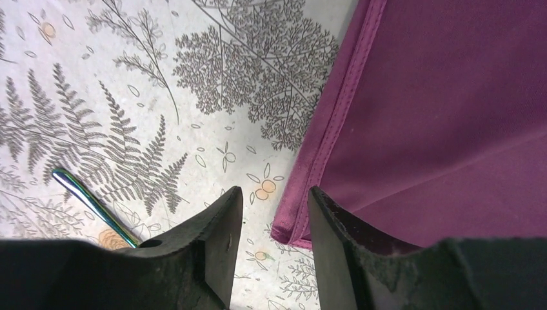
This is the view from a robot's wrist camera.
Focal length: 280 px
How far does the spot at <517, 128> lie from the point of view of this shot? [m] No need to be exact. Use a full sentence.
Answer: The estimated depth of the spot at <517, 128> from the camera is 0.15 m.
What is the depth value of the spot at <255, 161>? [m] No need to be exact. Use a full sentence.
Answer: Looking through the camera, the spot at <255, 161> is about 0.18 m away.
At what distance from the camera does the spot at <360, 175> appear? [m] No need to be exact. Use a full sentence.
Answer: Seen from the camera, the spot at <360, 175> lies at a depth of 0.17 m.
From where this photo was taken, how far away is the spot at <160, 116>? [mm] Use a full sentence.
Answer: The spot at <160, 116> lies at roughly 177 mm from the camera.
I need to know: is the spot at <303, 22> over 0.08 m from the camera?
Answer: yep
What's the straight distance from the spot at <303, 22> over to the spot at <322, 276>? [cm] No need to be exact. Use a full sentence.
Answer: The Euclidean distance from the spot at <303, 22> to the spot at <322, 276> measures 13 cm.
